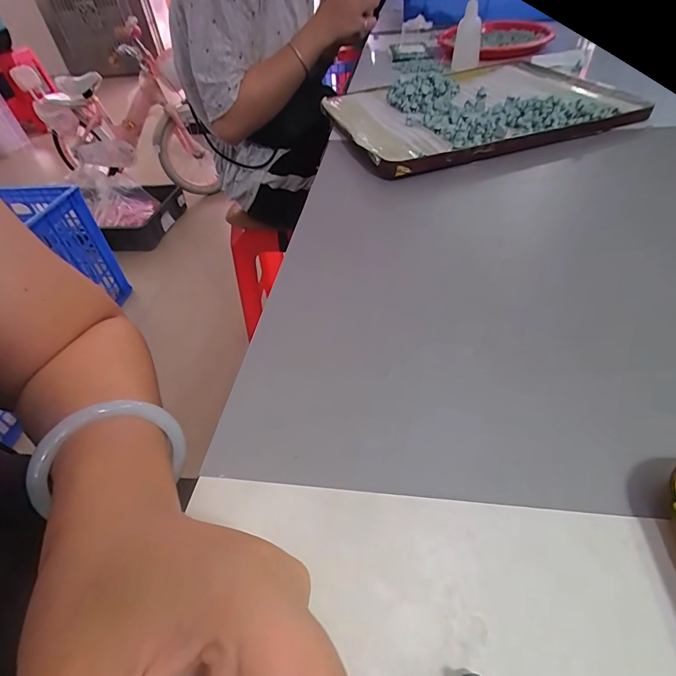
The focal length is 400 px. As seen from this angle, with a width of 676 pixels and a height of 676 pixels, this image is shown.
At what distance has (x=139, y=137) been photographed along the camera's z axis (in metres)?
2.163

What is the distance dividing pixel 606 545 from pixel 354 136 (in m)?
0.410

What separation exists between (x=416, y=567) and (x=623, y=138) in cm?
46.8

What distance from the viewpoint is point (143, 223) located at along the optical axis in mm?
1881

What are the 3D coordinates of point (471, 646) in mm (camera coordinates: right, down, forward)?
(45, 104, 133)

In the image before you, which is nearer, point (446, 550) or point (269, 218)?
point (446, 550)

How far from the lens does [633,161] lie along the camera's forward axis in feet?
1.366

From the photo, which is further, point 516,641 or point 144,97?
point 144,97

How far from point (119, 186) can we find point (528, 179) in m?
2.321

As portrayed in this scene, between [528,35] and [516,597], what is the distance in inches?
33.62

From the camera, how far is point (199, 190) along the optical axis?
7.278 feet

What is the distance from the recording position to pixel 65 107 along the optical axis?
220.9cm

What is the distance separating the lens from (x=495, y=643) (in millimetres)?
133

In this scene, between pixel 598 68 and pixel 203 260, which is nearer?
pixel 598 68

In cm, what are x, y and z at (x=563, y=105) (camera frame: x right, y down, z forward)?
(24.3, -25.1, 42.8)

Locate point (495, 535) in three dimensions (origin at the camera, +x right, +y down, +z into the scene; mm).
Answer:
(62, 78, 156)

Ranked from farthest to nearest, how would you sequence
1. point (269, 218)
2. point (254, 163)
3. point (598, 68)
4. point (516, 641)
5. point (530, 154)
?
point (269, 218)
point (254, 163)
point (598, 68)
point (530, 154)
point (516, 641)

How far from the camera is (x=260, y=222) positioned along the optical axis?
96.1 cm

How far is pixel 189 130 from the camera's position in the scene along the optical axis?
80.53 inches

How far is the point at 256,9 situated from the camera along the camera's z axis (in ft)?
2.157

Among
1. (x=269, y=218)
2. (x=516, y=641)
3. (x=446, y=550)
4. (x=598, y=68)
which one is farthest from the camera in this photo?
(x=269, y=218)

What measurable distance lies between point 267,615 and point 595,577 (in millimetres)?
125

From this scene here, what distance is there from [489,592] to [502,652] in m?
0.017
